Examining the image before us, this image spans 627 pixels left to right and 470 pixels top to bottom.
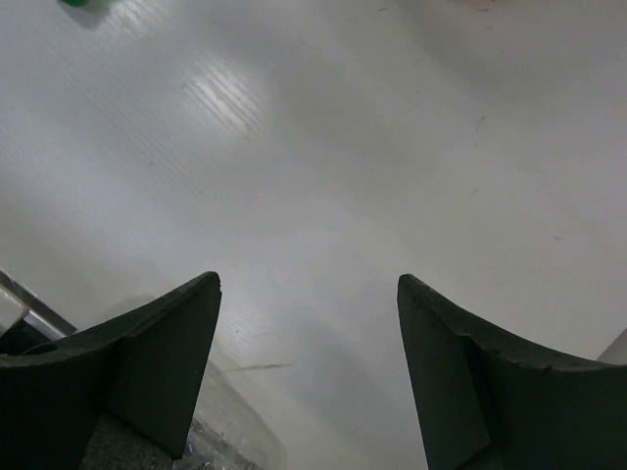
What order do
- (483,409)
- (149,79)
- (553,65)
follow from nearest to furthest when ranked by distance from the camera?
(483,409) → (149,79) → (553,65)

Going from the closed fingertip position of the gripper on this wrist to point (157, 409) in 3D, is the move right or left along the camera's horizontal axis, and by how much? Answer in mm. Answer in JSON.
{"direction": "left", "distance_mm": 35}

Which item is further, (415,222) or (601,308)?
(601,308)

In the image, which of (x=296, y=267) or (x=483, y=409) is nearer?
(x=483, y=409)

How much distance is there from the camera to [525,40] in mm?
303

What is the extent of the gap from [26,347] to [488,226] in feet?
1.228

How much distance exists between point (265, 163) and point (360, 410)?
0.223m

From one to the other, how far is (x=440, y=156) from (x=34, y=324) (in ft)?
1.123

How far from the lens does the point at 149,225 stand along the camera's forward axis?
0.293m

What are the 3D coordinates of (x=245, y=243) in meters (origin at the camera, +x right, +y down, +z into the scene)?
(-0.060, 0.009, 0.302)

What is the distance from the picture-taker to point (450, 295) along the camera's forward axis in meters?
0.324

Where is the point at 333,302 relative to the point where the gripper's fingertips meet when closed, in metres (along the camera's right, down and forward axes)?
(0.015, 0.038, 0.166)

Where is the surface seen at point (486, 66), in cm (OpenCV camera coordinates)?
(13.0, -13.2, 30.3)

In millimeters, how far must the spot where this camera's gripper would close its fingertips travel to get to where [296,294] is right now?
166

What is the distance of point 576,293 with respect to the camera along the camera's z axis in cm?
33.6

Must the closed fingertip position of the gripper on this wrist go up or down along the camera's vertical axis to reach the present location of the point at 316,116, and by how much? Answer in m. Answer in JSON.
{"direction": "up", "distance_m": 0.108}

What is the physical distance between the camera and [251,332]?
12.26 inches

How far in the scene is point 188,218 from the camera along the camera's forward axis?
0.295m

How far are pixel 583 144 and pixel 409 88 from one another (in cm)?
15.7

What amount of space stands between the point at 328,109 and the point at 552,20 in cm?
19.4

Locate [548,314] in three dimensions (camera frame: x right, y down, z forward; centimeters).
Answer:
(19.9, 7.3, 33.6)

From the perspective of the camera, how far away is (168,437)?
102 mm

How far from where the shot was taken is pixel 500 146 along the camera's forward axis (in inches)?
12.30

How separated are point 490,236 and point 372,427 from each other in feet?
0.633

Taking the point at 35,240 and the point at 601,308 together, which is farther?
the point at 601,308

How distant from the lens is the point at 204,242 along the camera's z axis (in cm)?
29.9

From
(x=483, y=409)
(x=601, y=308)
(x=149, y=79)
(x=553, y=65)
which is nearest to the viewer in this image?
(x=483, y=409)
